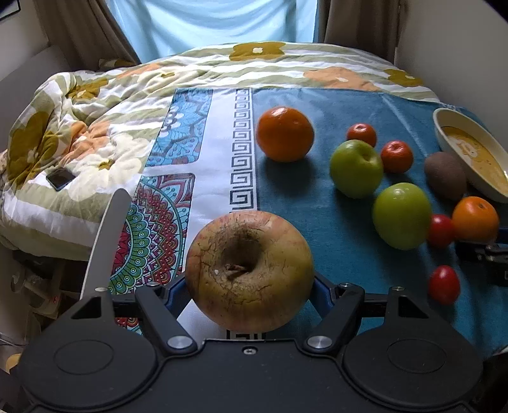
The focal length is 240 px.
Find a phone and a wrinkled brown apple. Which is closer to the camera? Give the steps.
Phone: at (60, 177), depth ≈ 56.7 cm
Wrinkled brown apple: at (249, 266), depth ≈ 11.4 cm
Comparison: 11.4 < 56.7
Closer to the camera: wrinkled brown apple
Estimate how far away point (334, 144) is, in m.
0.265
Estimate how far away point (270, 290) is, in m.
0.104
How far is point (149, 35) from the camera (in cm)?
109.8
